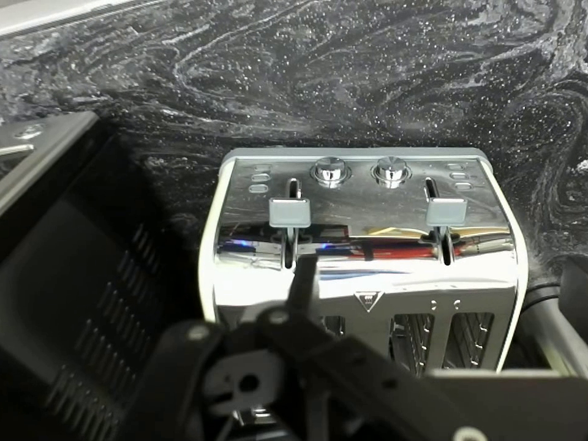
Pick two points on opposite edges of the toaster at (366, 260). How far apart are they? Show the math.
Actual size ≈ 25.0 cm
Endpoints: (199, 260), (527, 260)
Size in pixels = 527 - 199 = 328 px
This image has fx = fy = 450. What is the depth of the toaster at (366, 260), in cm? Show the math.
Distance from the camera = focal length · actual size / size in pixels = 450 · 25.0 / 328 = 34.3 cm
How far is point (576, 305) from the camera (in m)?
0.15
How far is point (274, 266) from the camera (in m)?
0.34
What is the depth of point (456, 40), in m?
0.40
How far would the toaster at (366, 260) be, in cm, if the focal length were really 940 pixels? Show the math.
Distance from the camera = focal length · actual size / size in pixels = 940 · 25.0 / 328 = 71.6 cm
